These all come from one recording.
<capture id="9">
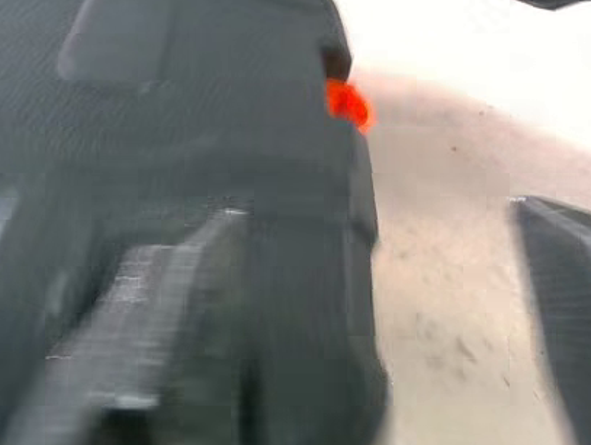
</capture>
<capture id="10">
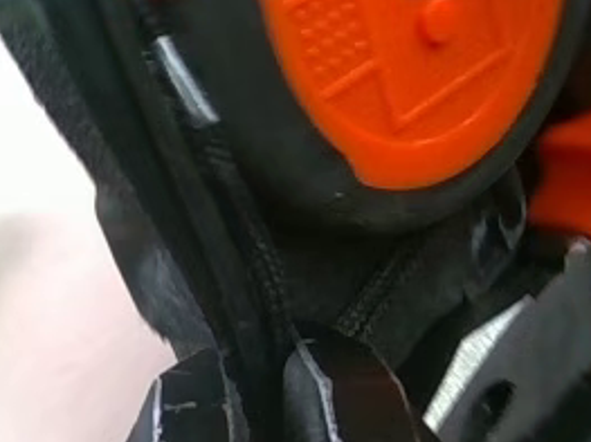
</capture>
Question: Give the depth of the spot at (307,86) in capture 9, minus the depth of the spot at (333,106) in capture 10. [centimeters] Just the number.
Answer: 8

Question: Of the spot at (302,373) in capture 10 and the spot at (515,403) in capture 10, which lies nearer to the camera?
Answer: spot at (302,373) in capture 10

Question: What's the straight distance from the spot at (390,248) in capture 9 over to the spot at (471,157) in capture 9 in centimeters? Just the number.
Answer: 9

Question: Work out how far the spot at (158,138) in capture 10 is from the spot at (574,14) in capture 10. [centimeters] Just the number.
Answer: 5

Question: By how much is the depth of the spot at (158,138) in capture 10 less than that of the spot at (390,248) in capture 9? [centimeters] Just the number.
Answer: 12

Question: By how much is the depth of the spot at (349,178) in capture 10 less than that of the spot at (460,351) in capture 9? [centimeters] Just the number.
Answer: 9

